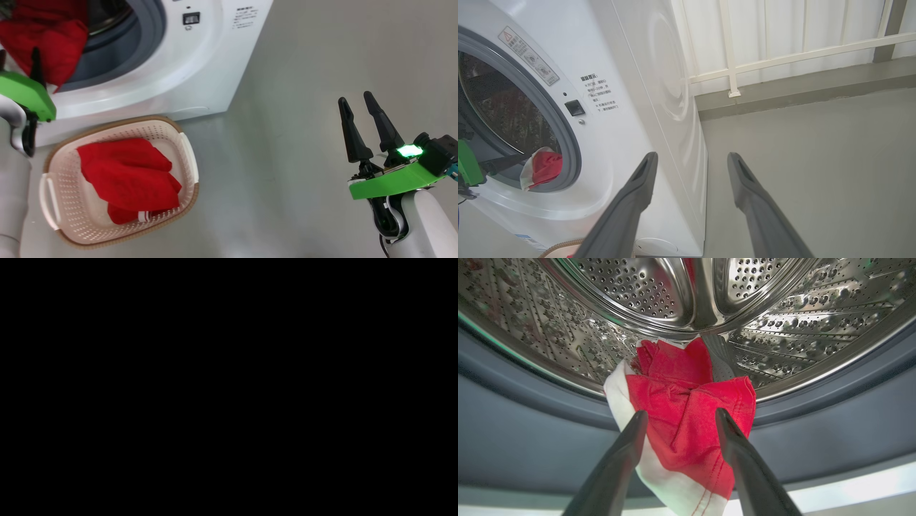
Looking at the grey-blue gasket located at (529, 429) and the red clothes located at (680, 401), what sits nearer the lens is the grey-blue gasket.
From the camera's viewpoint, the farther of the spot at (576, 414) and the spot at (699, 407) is the spot at (699, 407).
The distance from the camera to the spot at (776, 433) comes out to 16.4 cm.
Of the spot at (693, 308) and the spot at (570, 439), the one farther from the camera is the spot at (693, 308).
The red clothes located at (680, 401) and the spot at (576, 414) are 9.1 cm apart.
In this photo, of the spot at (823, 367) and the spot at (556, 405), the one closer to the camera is the spot at (556, 405).
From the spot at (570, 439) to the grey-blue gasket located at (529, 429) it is 2.6 cm.
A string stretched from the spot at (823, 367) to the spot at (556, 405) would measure 23.7 cm.
